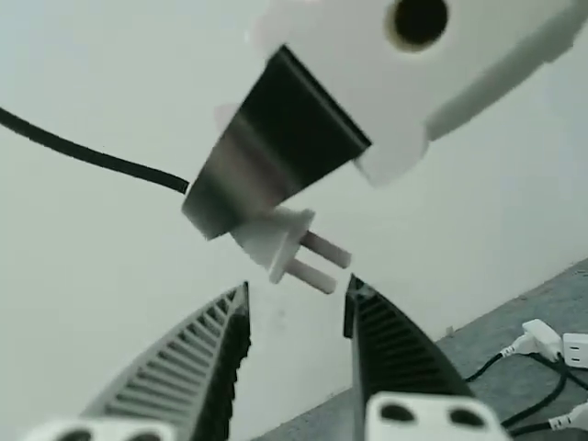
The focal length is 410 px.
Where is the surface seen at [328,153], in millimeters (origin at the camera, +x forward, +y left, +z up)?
(77, -7, 13)

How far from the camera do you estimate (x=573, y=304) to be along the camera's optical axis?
1.767ft

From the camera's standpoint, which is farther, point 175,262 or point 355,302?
point 175,262

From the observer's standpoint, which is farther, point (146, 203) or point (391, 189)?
point (391, 189)

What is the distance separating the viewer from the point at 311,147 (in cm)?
7.9

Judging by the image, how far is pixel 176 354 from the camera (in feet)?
0.299

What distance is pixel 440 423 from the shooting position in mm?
73

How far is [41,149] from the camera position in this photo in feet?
1.419

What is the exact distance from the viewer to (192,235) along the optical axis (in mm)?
474

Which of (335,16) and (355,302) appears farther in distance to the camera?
(355,302)

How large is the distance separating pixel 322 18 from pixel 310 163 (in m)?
0.025

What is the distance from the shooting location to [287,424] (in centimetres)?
48.2

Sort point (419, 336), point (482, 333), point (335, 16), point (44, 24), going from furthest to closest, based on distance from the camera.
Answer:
point (482, 333), point (44, 24), point (419, 336), point (335, 16)

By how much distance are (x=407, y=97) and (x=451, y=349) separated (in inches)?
20.90

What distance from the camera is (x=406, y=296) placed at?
0.557 meters

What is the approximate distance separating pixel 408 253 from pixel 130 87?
401mm

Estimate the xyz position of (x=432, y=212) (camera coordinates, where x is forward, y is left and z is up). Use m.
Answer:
(0.581, -0.196, 0.012)

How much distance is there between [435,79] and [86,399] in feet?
1.552

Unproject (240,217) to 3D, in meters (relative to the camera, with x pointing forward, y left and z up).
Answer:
(0.101, 0.013, 0.001)

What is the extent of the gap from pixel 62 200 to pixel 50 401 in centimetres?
20.2

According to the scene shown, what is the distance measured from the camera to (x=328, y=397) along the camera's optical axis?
0.507 metres

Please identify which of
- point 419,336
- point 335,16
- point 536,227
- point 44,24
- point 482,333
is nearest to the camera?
point 335,16

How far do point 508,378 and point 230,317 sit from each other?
1.397ft
